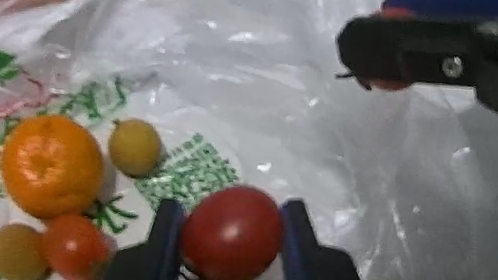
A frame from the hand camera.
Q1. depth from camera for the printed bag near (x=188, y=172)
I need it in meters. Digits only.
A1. 0.199

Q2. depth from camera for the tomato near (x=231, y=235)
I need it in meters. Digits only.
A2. 0.103

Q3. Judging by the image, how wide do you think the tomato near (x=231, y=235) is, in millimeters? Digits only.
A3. 28

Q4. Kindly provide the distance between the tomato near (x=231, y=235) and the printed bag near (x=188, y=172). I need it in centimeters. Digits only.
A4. 9.7

